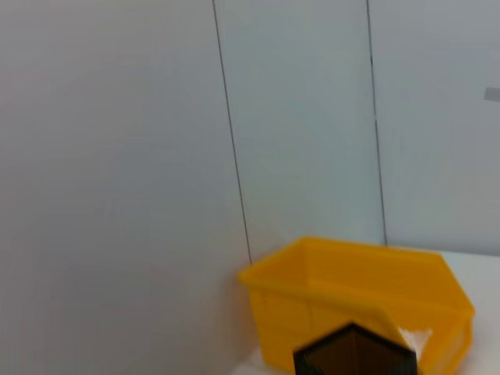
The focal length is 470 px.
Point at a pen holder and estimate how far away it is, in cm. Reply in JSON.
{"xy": [351, 355], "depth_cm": 43.8}
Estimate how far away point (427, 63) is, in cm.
79.6
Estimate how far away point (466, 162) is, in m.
0.80
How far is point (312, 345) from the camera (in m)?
0.42
